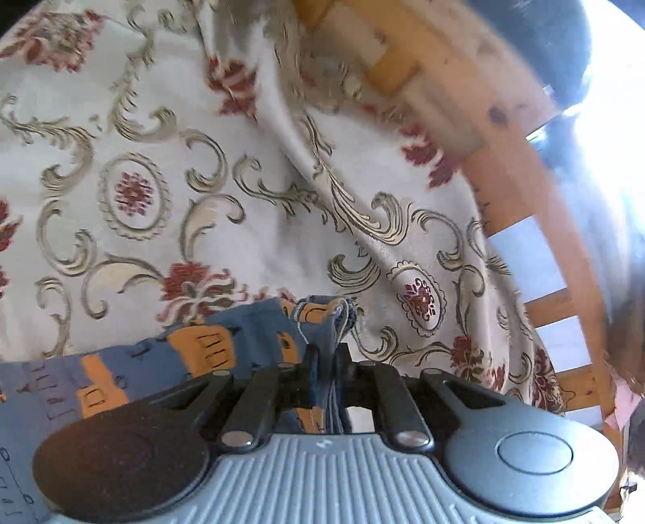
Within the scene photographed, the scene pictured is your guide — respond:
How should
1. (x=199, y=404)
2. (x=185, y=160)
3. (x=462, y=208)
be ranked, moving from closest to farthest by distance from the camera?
(x=199, y=404), (x=185, y=160), (x=462, y=208)

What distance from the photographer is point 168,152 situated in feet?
0.794

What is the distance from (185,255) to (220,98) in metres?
0.182

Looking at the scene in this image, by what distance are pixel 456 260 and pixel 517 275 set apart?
0.613ft

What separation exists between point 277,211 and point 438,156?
0.190m

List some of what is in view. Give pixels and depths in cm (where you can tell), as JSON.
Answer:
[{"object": "bedspread", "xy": [258, 225], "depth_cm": 26.5}, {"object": "pants", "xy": [225, 354]}]

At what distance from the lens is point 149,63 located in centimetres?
22.6

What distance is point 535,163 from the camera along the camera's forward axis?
12.90 inches

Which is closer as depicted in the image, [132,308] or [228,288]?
[132,308]

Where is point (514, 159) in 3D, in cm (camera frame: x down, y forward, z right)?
(-17.1, 34.2, 27.0)

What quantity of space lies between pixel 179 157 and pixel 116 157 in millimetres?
65

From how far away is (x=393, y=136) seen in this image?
293 millimetres

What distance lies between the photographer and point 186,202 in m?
0.242

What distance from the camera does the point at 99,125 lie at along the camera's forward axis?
0.687 ft

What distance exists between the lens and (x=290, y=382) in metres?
0.102

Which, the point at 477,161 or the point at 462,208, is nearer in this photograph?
the point at 462,208

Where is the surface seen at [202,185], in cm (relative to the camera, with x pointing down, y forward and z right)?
(-8.8, 25.3, -11.6)

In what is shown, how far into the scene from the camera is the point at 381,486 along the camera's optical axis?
48 mm
